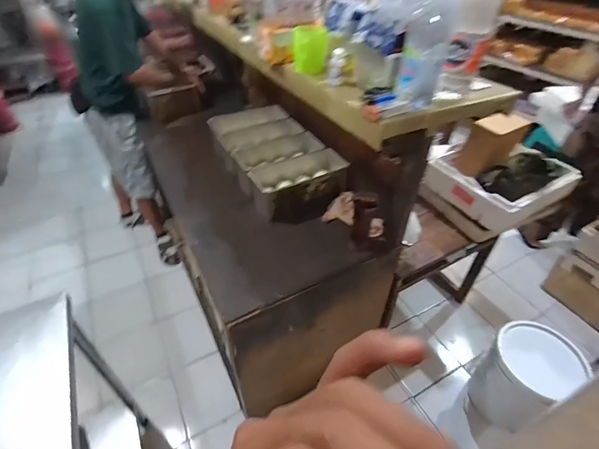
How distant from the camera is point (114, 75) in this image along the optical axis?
1.63 m

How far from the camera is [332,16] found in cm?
88.1

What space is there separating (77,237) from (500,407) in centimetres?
242.0

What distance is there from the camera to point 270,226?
1113 mm

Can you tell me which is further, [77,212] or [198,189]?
[77,212]

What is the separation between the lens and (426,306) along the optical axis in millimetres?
1976

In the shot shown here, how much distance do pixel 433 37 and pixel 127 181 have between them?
172.1 cm

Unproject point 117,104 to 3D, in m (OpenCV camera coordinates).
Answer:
(-0.926, -0.610, 1.684)

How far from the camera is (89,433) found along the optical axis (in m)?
1.21

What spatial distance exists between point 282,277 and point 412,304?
1222mm

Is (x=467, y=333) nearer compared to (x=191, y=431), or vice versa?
(x=191, y=431)

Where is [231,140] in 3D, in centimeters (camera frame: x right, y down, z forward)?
(-30.4, -37.7, 149.9)

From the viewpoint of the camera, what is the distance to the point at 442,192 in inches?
54.89

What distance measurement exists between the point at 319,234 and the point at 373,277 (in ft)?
0.78

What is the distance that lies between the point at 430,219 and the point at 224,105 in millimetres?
1734

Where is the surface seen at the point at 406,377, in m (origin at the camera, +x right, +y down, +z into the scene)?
(0.494, 0.714, 1.617)

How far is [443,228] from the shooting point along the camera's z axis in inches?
56.60

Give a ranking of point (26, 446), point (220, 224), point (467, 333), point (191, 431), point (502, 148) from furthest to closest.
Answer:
point (467, 333), point (191, 431), point (502, 148), point (220, 224), point (26, 446)

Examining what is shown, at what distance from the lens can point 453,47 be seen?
761 millimetres

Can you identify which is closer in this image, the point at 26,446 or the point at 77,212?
the point at 26,446

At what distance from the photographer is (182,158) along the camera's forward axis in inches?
57.09

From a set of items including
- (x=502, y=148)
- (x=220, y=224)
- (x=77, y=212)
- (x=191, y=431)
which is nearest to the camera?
(x=220, y=224)

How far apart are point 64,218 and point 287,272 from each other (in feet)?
6.09
